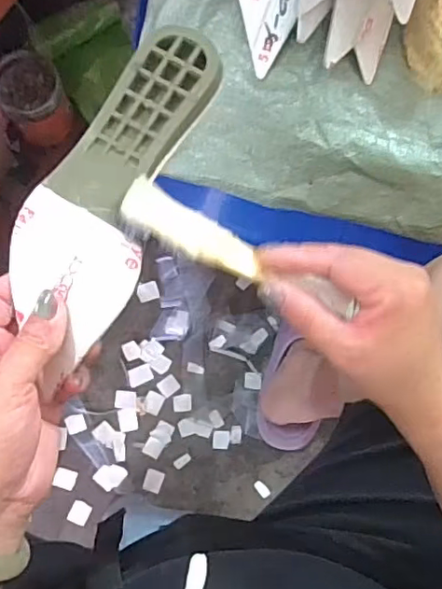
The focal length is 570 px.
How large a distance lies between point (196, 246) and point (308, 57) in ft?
0.919

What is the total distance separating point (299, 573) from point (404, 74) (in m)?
0.430

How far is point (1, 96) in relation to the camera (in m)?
0.747

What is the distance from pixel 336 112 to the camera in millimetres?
509

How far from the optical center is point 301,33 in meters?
0.492

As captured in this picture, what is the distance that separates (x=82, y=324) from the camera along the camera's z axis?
1.055 ft

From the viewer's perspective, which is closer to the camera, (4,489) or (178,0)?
(4,489)

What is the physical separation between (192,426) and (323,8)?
0.568m

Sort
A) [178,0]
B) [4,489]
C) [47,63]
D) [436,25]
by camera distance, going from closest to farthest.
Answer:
[4,489], [436,25], [178,0], [47,63]

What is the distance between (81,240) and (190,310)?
54.4cm

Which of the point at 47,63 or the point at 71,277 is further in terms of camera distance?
the point at 47,63

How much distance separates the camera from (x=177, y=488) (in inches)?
31.98

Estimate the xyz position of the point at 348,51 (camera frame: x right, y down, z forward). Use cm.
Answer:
(11.1, -21.0, 50.7)

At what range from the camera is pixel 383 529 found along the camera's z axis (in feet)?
1.313

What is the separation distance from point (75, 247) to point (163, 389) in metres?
0.545

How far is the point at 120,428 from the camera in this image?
829 millimetres

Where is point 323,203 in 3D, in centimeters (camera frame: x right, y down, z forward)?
(9.6, -8.5, 53.4)

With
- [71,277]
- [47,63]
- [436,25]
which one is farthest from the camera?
[47,63]

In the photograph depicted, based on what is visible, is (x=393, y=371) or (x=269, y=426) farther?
(x=269, y=426)

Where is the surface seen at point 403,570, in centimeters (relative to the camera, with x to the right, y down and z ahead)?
(13.0, 19.8, 38.4)

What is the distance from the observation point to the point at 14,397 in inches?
11.36

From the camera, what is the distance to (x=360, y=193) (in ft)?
1.744

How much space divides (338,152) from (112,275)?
0.276 meters
